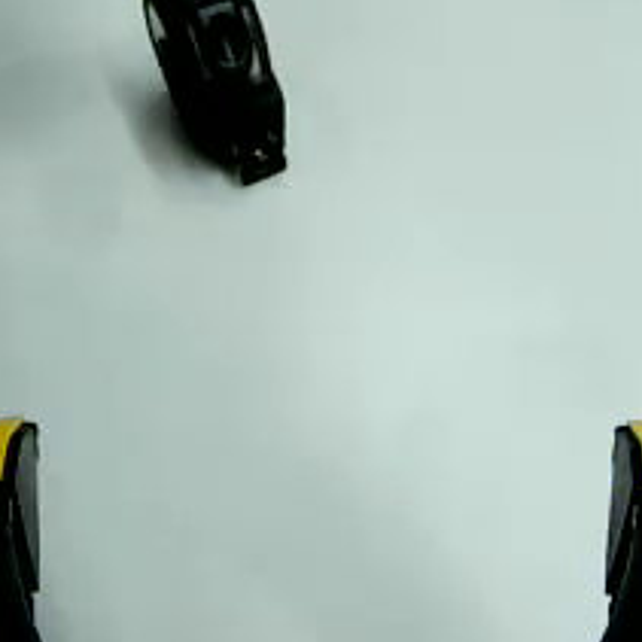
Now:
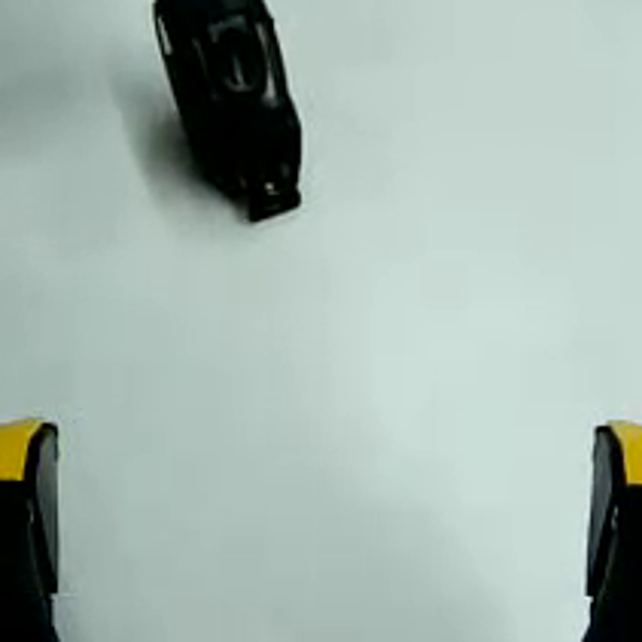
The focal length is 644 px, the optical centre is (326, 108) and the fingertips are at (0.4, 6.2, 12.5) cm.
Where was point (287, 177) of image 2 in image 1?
[275, 144]
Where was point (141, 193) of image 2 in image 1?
[137, 169]
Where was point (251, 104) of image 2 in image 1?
[239, 80]
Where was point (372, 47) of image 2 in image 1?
[346, 28]
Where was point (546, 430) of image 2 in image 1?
[532, 417]
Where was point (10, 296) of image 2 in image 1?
[11, 282]
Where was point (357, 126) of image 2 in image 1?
[335, 104]
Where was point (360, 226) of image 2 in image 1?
[342, 204]
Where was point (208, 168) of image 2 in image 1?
[199, 140]
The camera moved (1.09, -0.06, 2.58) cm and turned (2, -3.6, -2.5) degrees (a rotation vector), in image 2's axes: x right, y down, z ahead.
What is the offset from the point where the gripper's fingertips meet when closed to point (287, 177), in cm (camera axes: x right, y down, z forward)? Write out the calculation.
Same point in image 1: (275, 144)
Lens distortion: small
Without the rotation = (275, 144) rotated by (-2, 3.6, 2.5) degrees = (313, 165)
Disparity in x = 313 - 287 = 26 px
Pixels from centre = 313 - 326 = -13 px
Depth = (focal length * move right - pixels from centre * move ahead) / disparity = (644 * 1.09 - (-13) * 2.58) / 26 = (701.96 - (-33.54)) / 26 = 735.5 / 26 = 28.3 cm
Right of the camera = (x - centre x) * depth / focal length = (287 - 326) * 28.3 / 644 = -1.7 cm
Down from the camera = (y - centre y) * depth / focal length = (177 - 108) * 28.3 / 644 = 3.0 cm
From the fingertips = (right, down, depth) - fingertips = (-1.7, 3.0, 28.3) - (0.4, 6.2, 12.5) = (-2.1, -3.2, 15.8) cm
Between the fingers? no
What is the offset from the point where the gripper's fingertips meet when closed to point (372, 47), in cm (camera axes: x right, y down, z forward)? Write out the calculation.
Same point in image 1: (346, 28)
Lens distortion: too large to triangulate
Depth by eye ≈ 37.0 cm
Right of the camera = (x - centre x) * depth / focal length = (372 - 326) * 37.0 / 644 = 2.6 cm
Down from the camera = (y - centre y) * depth / focal length = (47 - 108) * 37.0 / 644 = -3.5 cm
From the fingertips = (right, down, depth) - fingertips = (2.6, -3.5, 37.0) - (0.4, 6.2, 12.5) = (2.2, -9.7, 24.5) cm
Between the fingers? no
